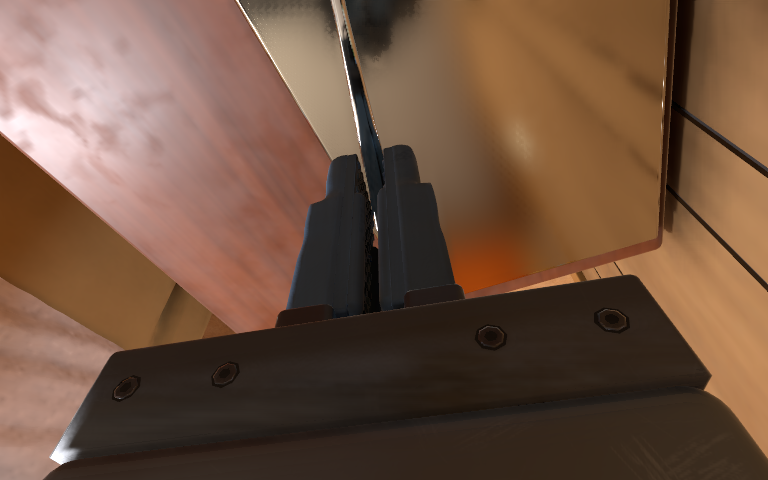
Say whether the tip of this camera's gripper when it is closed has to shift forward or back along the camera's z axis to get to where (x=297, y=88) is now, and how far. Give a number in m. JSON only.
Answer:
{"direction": "forward", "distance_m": 0.070}

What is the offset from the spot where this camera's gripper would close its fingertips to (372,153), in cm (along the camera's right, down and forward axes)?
(-0.2, -1.0, -0.7)

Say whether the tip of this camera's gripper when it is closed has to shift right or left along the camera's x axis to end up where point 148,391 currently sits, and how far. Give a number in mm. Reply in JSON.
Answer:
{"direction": "left", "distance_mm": 37}

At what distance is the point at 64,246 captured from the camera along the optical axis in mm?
860

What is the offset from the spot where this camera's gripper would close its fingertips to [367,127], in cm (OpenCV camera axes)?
(-0.3, -1.8, -1.3)

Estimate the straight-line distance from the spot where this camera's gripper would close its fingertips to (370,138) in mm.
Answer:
18

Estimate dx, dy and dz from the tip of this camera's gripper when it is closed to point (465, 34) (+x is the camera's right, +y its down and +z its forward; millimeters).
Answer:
(45, -85, 55)

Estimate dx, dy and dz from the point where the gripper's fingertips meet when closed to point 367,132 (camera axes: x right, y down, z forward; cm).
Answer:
(-0.3, -1.6, -1.2)

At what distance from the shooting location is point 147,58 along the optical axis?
0.220m

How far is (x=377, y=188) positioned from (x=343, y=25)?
57mm

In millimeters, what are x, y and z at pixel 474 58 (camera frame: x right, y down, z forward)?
(49, -98, 215)

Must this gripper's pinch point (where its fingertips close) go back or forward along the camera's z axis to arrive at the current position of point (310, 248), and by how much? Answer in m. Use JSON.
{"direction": "back", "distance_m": 0.048}

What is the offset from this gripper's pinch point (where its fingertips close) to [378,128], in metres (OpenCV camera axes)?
(-0.001, -0.045, 0.088)

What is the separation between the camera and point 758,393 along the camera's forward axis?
0.292 meters

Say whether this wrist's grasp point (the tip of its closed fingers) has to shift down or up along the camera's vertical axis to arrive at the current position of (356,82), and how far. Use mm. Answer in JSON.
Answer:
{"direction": "up", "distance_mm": 30}

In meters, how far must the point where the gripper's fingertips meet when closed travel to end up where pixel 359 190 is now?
0.024

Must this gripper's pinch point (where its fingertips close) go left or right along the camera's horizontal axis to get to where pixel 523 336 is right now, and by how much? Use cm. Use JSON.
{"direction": "right", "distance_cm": 2.3}

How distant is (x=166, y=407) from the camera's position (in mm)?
63
